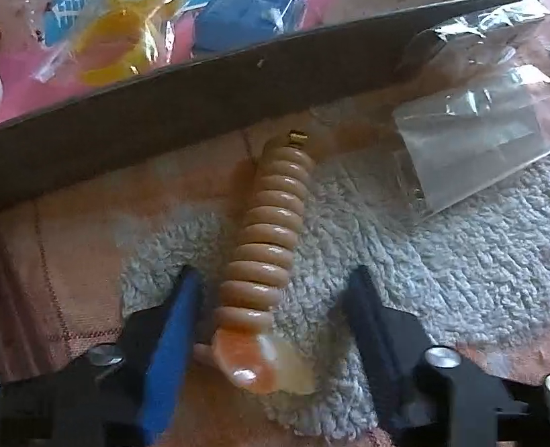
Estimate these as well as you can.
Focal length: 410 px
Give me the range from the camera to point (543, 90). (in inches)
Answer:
6.5 in
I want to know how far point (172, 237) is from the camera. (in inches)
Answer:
4.8 in
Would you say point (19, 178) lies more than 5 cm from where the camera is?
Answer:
yes
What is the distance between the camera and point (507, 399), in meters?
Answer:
0.068 m
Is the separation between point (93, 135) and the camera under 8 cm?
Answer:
no
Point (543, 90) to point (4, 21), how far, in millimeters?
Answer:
245 mm
